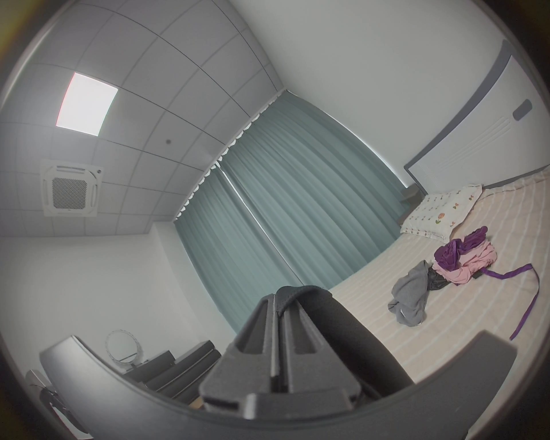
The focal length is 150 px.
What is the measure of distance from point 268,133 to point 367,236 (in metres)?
1.923

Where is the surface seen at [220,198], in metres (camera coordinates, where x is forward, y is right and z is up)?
(2.301, -0.868, 0.356)

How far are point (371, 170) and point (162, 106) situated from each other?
2499 mm

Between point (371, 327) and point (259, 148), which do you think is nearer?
point (371, 327)

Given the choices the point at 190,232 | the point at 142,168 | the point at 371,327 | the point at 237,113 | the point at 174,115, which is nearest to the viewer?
the point at 371,327

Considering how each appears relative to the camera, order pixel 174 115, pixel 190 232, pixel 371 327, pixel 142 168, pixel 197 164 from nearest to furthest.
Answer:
pixel 371 327 < pixel 174 115 < pixel 142 168 < pixel 197 164 < pixel 190 232

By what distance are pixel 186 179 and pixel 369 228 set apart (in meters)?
2.803

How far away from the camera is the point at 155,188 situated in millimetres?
1970

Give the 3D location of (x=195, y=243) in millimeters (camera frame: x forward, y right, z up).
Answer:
(2542, -1462, -440)

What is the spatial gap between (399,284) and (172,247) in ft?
10.344

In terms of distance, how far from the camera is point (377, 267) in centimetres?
101.0

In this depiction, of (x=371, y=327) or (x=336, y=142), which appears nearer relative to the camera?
(x=371, y=327)

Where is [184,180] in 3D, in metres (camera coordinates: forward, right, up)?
(2.276, -1.545, 0.676)

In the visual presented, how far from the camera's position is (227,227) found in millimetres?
2233

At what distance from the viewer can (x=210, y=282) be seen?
2.387 metres

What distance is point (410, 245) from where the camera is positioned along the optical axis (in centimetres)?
83.5

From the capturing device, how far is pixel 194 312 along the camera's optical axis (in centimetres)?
195.9

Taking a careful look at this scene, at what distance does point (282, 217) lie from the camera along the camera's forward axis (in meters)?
1.893

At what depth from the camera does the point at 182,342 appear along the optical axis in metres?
1.687

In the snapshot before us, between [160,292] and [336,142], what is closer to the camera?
[336,142]

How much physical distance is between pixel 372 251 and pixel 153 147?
9.695 feet

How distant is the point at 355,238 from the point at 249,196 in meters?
1.497

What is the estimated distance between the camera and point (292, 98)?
1.849 metres
